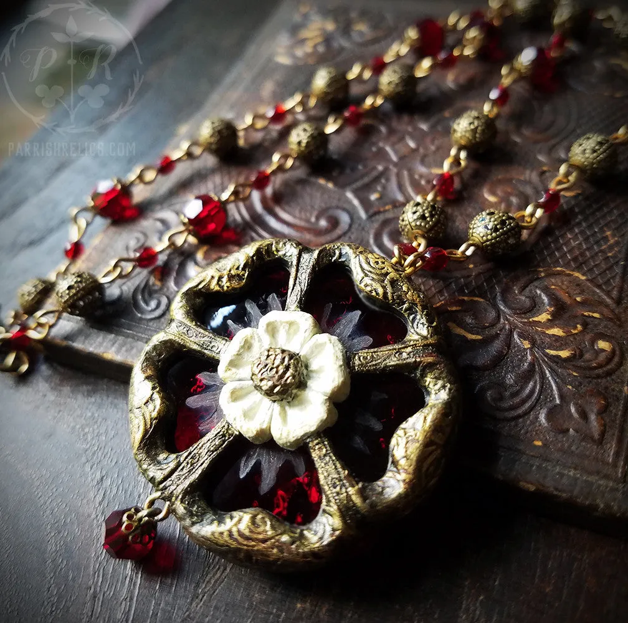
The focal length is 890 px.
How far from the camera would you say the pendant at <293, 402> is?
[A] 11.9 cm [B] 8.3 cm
[A] 11.9 cm
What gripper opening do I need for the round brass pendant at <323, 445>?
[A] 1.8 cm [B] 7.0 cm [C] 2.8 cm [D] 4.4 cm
[D] 4.4 cm
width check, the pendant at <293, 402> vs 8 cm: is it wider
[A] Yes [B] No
[B] No
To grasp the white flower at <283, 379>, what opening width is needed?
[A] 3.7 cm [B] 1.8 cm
[B] 1.8 cm
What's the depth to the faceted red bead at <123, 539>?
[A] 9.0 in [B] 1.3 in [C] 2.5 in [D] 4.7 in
[D] 4.7 in
